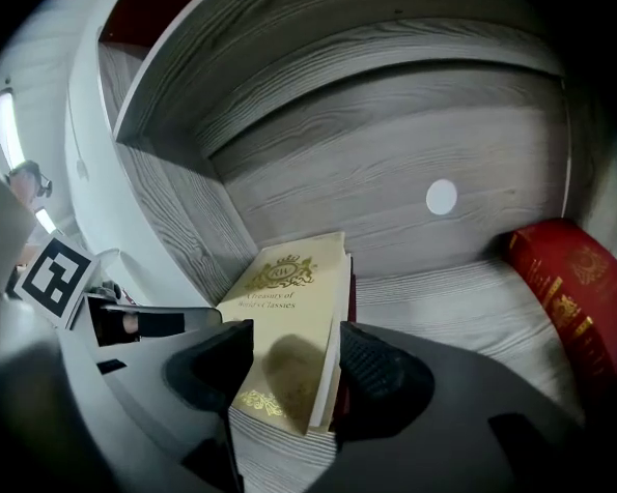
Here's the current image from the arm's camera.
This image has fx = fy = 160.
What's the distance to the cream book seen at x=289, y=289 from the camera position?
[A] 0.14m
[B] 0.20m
A
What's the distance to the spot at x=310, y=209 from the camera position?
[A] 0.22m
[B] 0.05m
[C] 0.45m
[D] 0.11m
A
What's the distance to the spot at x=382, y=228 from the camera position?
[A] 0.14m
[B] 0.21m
B
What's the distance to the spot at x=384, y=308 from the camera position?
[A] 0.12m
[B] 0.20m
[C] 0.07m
B
